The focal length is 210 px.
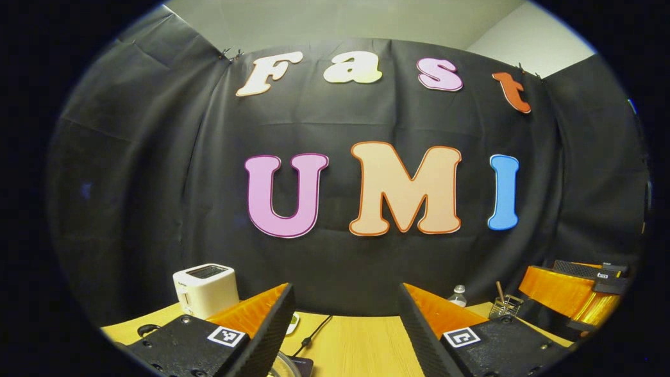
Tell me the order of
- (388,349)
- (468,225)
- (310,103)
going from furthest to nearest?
(310,103) → (468,225) → (388,349)

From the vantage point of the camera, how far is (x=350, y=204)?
0.59 m

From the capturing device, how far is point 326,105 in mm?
644

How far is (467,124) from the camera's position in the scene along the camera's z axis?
22.22 inches

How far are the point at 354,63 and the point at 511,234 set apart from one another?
2.995 feet

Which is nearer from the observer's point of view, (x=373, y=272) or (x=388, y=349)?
(x=388, y=349)

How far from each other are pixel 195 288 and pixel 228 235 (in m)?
0.28

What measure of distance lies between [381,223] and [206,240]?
2.100 feet

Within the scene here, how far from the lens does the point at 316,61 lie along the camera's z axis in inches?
27.45

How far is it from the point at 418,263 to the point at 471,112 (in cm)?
62.1

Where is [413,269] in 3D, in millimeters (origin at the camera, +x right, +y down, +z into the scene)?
(238, 282, 550)

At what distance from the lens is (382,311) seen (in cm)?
55.0

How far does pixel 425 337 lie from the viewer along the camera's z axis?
6.5 cm

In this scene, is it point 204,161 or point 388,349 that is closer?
point 388,349

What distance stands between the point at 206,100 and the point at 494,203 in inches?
49.26

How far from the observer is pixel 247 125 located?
26.80 inches

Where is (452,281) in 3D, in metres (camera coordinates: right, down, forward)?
(0.385, 0.344, 0.527)

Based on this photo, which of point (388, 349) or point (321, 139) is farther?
point (321, 139)

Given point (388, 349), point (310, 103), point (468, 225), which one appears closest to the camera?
point (388, 349)

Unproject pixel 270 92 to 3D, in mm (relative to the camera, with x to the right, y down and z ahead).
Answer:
(-254, -428, 693)

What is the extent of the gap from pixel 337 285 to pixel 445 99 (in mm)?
810

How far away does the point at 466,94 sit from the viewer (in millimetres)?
581

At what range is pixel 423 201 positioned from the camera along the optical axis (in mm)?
554
